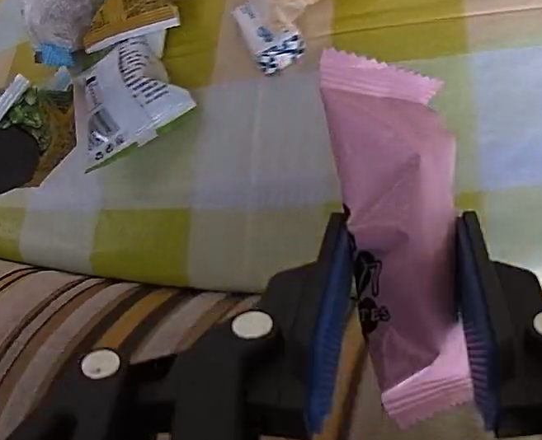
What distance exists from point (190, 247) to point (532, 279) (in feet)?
0.473

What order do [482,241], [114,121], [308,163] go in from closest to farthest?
[482,241] < [308,163] < [114,121]

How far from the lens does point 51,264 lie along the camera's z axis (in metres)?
0.245

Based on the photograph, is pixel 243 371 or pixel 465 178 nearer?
pixel 243 371

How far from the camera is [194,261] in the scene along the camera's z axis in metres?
0.205

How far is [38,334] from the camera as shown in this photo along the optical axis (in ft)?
0.632

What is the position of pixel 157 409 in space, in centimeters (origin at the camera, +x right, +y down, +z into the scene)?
(-2.0, 3.1, 7.8)

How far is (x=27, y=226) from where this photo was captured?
0.838 ft

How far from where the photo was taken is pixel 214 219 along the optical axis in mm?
206

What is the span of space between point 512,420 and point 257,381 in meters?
0.039

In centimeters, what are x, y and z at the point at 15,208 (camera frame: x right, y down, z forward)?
(-14.6, 0.2, 26.3)

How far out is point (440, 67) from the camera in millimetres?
180

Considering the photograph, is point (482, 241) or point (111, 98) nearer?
point (482, 241)

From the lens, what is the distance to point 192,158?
8.55 inches

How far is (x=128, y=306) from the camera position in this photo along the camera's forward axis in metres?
0.204

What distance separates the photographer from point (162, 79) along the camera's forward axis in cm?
22.2

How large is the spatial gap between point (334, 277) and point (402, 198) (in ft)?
0.076

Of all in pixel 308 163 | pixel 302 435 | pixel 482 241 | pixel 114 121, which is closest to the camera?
pixel 302 435

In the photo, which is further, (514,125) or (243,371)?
(514,125)

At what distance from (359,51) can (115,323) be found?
0.148 metres

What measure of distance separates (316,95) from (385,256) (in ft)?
0.356

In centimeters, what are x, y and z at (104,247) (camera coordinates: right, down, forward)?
(-7.7, 1.5, 22.8)

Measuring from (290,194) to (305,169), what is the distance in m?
0.011
